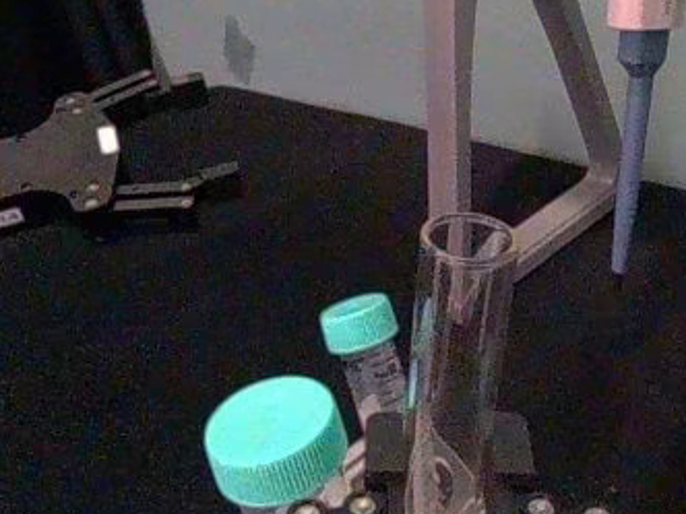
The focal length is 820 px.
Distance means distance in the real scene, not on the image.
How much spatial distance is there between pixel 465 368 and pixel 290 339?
1.060ft

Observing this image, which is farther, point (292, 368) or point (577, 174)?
point (577, 174)

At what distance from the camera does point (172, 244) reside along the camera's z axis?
1.956ft

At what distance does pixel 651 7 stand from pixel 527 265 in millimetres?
207

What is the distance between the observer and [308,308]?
0.478 m

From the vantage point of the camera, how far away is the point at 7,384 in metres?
0.487

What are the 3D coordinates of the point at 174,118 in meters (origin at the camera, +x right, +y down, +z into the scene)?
(-0.176, -0.147, 0.863)

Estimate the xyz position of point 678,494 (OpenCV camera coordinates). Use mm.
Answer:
(127, 89, 306)

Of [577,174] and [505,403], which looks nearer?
[505,403]

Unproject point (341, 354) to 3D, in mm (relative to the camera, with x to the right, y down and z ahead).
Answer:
(0, 27, 233)

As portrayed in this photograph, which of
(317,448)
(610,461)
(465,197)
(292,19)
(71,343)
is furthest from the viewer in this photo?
(292,19)

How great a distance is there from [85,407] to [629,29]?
1.093 ft

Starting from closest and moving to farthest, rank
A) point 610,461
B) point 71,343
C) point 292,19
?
point 610,461 → point 71,343 → point 292,19

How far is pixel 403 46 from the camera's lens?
2.125 ft

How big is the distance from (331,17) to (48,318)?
34.8cm

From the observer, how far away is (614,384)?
36.4 centimetres

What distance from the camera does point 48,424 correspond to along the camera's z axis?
44.5cm

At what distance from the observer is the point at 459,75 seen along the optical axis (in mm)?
386

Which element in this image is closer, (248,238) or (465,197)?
(465,197)

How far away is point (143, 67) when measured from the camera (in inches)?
40.36

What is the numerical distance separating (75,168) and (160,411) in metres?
0.130

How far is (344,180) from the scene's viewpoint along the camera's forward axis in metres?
0.618

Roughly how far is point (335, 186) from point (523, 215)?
0.159m
